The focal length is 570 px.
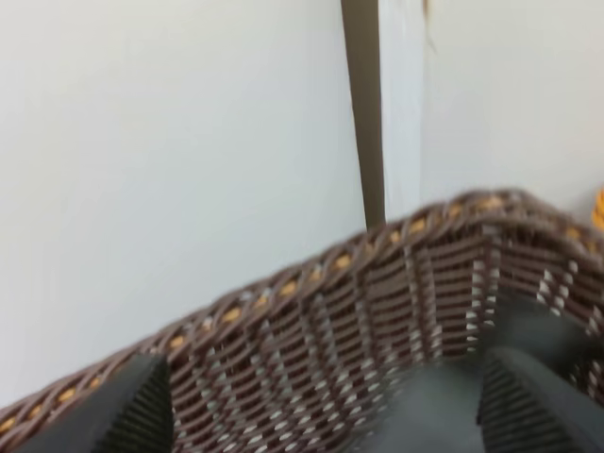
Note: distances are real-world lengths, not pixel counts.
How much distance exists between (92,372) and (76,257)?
0.271ft

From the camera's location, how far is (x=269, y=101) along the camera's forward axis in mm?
300

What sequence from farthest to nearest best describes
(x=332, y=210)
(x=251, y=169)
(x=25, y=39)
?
(x=332, y=210) > (x=251, y=169) > (x=25, y=39)

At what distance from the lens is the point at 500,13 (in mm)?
289

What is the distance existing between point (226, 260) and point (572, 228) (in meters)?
0.194

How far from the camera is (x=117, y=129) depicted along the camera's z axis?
27.5cm

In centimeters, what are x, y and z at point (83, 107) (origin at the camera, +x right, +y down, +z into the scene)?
(-9.8, -5.3, 26.1)

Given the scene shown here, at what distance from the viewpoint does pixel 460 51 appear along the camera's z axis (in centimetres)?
29.6

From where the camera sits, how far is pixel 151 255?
0.327 meters

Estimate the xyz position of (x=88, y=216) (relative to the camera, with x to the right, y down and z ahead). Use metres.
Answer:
(-0.109, -0.004, 0.297)

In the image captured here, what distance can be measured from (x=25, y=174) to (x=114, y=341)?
12.4cm

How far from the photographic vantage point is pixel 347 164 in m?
0.354

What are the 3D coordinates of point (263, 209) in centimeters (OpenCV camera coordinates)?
(-2.2, -0.8, 34.4)

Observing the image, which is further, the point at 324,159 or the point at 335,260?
the point at 324,159

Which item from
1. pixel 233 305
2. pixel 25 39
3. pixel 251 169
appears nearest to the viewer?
pixel 25 39

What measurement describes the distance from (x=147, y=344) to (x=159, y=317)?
0.093m

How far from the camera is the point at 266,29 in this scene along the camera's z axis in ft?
0.890

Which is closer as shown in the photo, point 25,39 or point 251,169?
point 25,39

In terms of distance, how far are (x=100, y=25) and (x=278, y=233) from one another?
0.164m

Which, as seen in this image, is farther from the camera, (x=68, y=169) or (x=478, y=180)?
(x=478, y=180)

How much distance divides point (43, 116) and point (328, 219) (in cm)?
18.0

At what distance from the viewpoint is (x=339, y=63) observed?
0.996ft

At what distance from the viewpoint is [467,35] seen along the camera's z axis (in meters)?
0.291
